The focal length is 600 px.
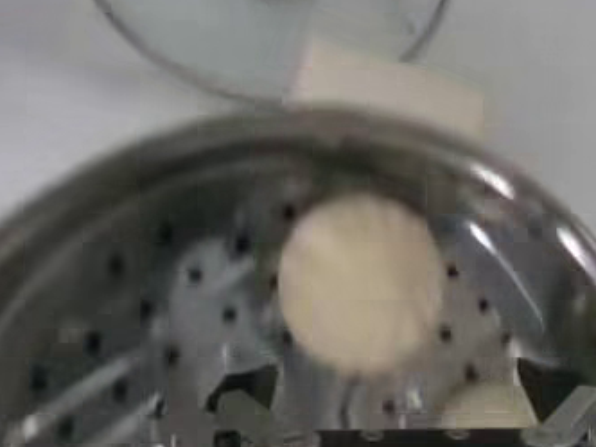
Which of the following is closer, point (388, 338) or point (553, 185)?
point (388, 338)

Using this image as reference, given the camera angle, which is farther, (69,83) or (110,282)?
(69,83)

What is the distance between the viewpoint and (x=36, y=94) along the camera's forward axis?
41.3 centimetres

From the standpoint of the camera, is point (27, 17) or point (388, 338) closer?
point (388, 338)

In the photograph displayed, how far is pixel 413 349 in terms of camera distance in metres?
0.245

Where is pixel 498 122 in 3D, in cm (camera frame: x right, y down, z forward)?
(15.1, -7.6, 43.3)

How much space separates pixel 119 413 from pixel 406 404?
0.411 ft

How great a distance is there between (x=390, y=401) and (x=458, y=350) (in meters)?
0.039

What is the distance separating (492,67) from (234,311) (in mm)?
289

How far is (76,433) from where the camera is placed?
0.851 ft

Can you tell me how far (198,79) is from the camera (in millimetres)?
418

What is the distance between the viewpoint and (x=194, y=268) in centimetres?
26.8

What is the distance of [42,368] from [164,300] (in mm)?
55

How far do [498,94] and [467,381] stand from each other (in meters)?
0.249

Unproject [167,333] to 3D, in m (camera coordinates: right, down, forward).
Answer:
(-0.055, 0.047, 0.266)

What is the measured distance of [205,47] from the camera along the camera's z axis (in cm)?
42.1

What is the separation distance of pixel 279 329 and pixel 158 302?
0.174 feet

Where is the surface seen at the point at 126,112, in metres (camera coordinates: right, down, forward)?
(-0.112, -0.073, 0.414)

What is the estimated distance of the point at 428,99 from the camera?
11.45 inches

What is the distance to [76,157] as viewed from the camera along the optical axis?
0.409 metres

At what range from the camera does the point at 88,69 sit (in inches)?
16.37
